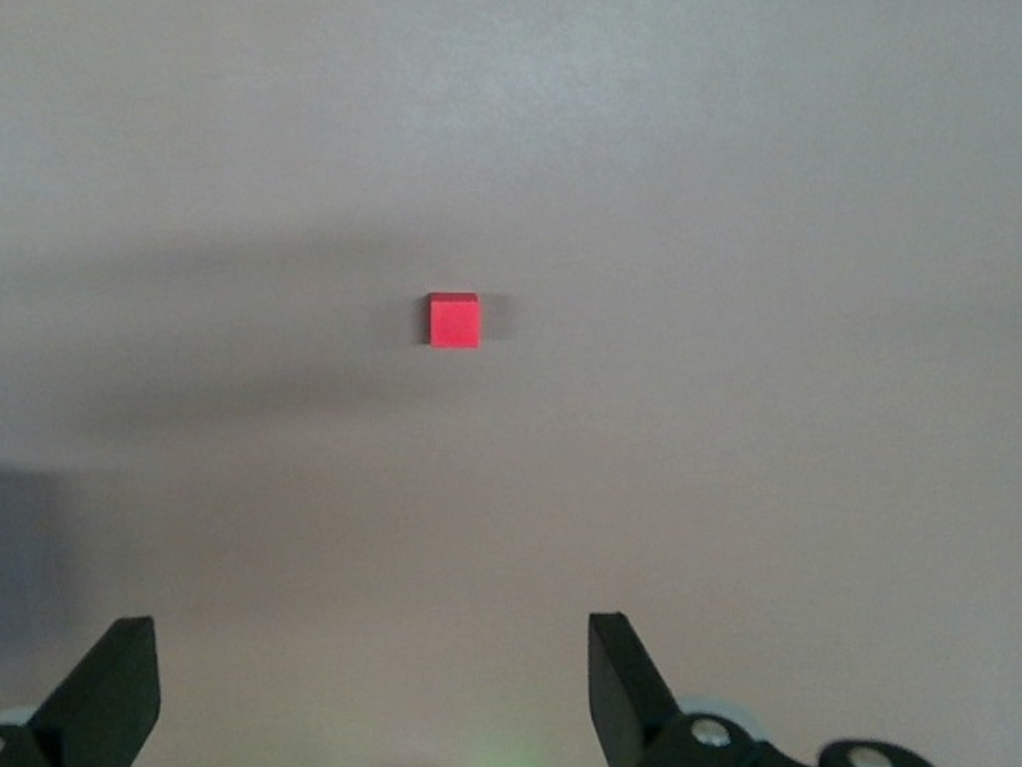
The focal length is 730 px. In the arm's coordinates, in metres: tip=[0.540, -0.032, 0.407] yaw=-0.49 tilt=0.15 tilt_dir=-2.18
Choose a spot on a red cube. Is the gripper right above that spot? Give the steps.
Red cube: pixel (452, 310)
Where the gripper would land: (412, 294)
Gap right in the picture ≈ 0.030 m
Gap up in the picture ≈ -0.007 m
Picture right, in the arm's axes = (cos(yaw), sin(yaw)) = (cos(-0.49), sin(-0.49)) = (0.882, -0.471)
Picture up, in the arm's axes = (-sin(yaw), cos(yaw)) = (0.471, 0.882)
Move = gap right * picture right + gap up * picture up = 0.030 * (0.882, -0.471) + (-0.007) * (0.471, 0.882) = (0.023, -0.020) m
Goal = tip + move = (0.540, -0.032) + (0.023, -0.020) = (0.563, -0.052) m
Distance to move = sqrt(0.023^2 + (-0.020)^2) = 0.030 m
Lined up (within 0.02 m)? 0.030 >= 0.02, so no
